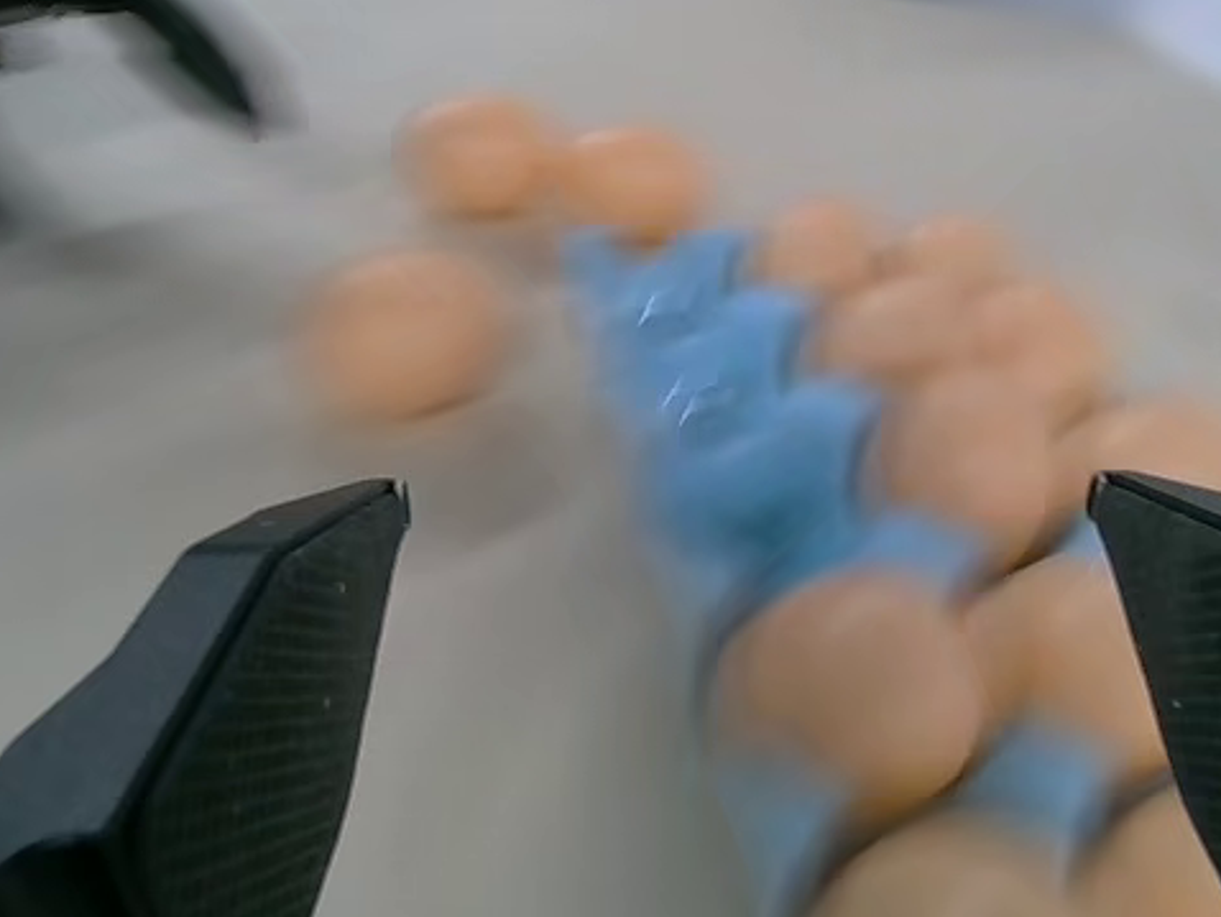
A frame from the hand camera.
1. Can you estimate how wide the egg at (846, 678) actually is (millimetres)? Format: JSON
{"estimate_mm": 43}
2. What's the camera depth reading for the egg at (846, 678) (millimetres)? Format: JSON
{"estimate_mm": 168}
